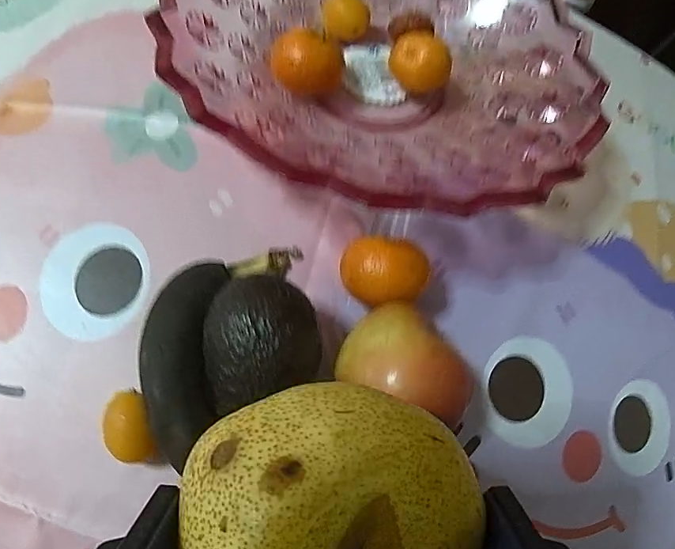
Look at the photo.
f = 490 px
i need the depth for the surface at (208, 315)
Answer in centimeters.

21.9

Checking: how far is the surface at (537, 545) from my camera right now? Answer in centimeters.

8.0

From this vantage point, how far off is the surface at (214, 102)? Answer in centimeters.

22.7

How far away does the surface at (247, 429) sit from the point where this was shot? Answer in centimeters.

9.3

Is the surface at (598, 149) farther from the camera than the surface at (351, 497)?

yes

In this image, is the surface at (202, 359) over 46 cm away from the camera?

no

